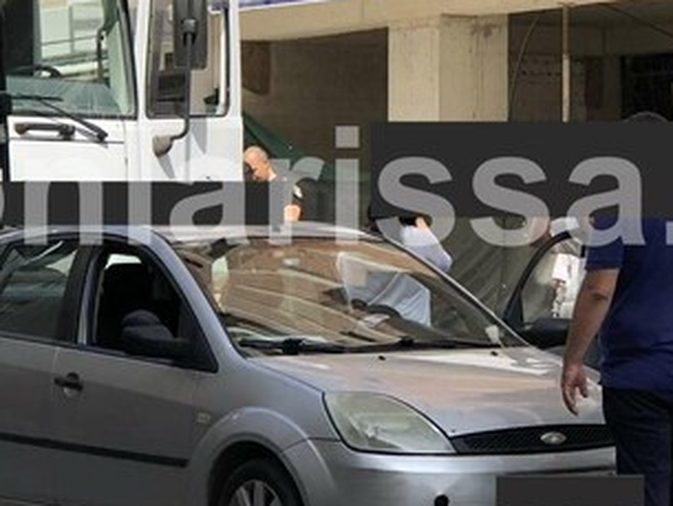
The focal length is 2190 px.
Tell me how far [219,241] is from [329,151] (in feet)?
50.3

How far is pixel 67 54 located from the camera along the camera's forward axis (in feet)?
44.4

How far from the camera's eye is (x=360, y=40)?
25.2m

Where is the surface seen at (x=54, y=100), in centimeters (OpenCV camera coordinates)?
(-172, -93, 1335)

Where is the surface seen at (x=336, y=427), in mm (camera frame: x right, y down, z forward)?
(0, 663, 8345)

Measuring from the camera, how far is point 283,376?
8.64 metres

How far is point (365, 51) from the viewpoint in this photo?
83.2 ft

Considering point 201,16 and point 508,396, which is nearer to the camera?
point 508,396

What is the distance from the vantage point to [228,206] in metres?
11.2

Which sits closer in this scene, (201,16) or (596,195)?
(596,195)

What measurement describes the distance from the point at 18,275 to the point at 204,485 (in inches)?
72.3

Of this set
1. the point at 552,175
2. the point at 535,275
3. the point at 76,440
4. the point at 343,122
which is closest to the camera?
the point at 552,175

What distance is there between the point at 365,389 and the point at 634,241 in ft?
3.92

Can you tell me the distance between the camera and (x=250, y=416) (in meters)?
8.58

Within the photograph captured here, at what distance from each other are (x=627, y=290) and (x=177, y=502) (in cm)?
207

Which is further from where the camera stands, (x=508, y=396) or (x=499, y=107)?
(x=499, y=107)

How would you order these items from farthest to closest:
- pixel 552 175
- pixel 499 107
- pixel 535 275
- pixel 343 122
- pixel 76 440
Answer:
pixel 343 122 → pixel 499 107 → pixel 535 275 → pixel 76 440 → pixel 552 175

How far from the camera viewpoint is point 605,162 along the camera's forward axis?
7.79 m

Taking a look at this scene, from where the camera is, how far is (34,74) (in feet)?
43.6

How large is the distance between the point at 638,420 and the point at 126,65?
623 centimetres

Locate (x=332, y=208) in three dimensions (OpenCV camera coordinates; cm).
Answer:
(-4, -41, 2034)

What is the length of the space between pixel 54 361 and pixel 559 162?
279cm

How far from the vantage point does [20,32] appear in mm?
13365
